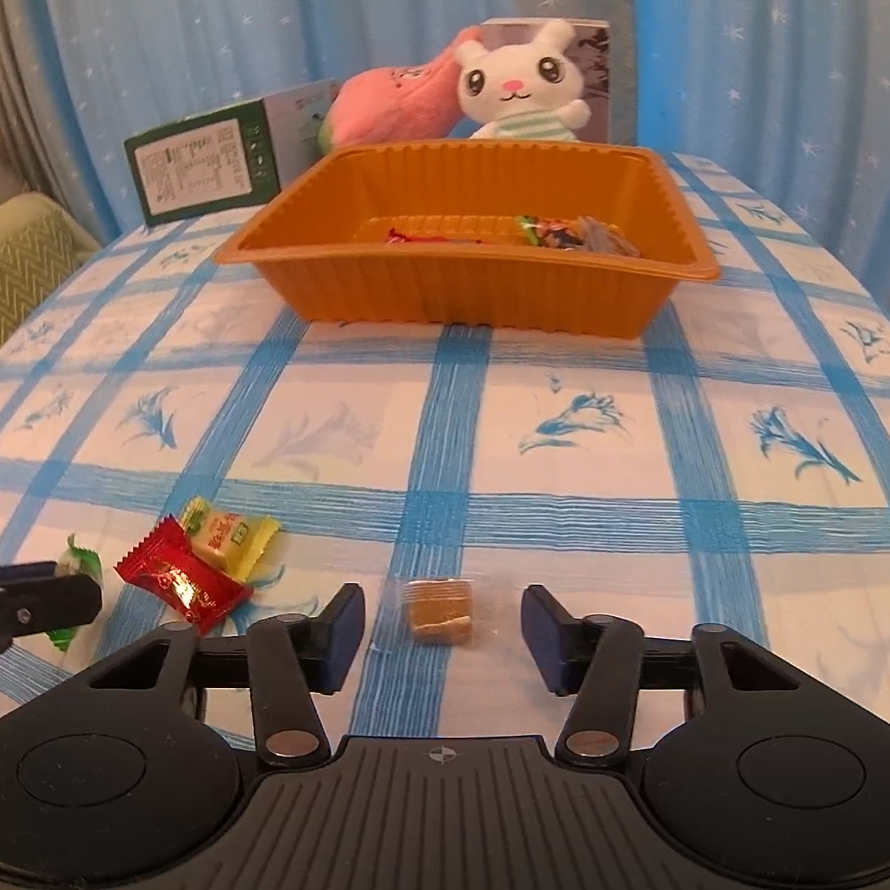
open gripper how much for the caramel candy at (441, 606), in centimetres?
Close to 2cm.
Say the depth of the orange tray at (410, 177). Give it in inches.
Looks like 15in.
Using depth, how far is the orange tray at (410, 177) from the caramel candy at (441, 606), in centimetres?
About 36cm, straight-line.
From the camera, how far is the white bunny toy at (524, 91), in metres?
0.37m.
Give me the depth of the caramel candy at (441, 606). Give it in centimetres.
Looks like 17cm.
